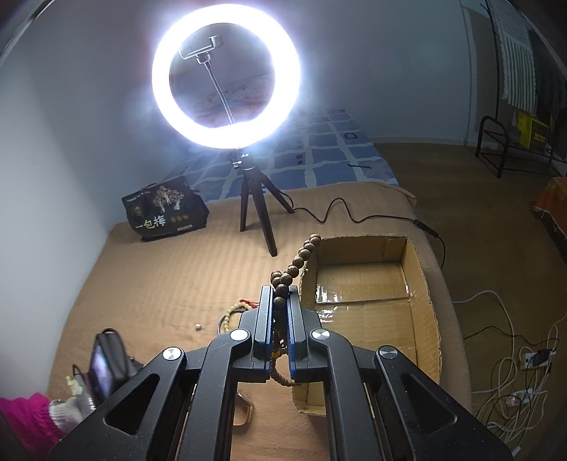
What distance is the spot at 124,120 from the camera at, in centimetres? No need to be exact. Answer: 69
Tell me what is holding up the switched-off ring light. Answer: The ring light is actually switched on, and a black tripod is holding it up.
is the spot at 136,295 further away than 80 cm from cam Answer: nope
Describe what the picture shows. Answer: A black gripper holds a string of dark beads over a brown-covered surface with an open cardboard box, a glowing ring light on a stand and a black printed bag.
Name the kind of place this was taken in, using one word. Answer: Bedroom
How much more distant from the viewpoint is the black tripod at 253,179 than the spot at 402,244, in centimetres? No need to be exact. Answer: 8
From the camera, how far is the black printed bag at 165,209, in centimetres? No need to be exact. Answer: 52
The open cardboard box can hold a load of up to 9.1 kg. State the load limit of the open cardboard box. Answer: The open cardboard box can hold up to 9.1 kg.
